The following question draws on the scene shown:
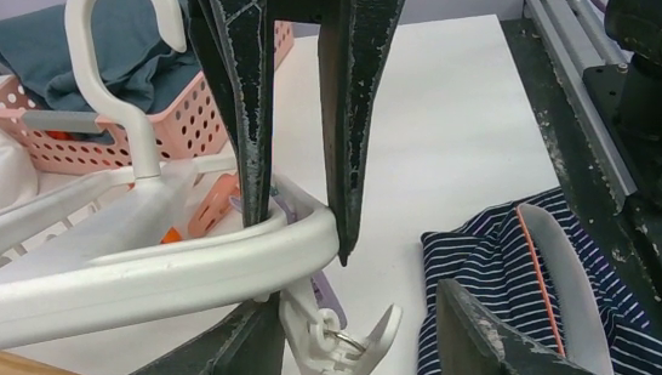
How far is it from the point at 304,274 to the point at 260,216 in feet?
0.07

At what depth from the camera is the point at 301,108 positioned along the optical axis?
56.6 cm

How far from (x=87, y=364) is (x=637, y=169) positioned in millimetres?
436

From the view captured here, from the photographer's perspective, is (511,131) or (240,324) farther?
(511,131)

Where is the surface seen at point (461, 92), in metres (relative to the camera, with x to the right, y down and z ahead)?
(0.134, -0.096, 0.537)

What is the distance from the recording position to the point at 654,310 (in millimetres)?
336

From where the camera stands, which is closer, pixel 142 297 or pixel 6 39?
pixel 142 297

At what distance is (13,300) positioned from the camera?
0.331 ft

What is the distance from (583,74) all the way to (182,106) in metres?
0.38

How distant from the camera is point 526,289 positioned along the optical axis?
1.052 feet

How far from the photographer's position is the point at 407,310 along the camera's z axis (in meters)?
0.36

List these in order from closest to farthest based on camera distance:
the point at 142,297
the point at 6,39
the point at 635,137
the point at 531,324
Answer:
the point at 142,297 → the point at 531,324 → the point at 635,137 → the point at 6,39

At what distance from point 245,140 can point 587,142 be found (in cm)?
43.1

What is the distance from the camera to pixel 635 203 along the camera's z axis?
384mm

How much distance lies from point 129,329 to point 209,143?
19.0cm

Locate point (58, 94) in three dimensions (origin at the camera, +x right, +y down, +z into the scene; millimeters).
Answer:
(-239, -81, 485)

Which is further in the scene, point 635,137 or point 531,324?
point 635,137

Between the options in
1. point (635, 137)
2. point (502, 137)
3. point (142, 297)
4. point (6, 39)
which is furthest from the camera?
point (6, 39)

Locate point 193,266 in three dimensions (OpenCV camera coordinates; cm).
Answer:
(-2.7, 1.6, 10.7)

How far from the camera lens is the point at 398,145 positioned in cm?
49.3

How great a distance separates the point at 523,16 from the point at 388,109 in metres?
0.29

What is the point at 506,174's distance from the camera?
437mm

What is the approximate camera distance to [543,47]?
1.979 feet
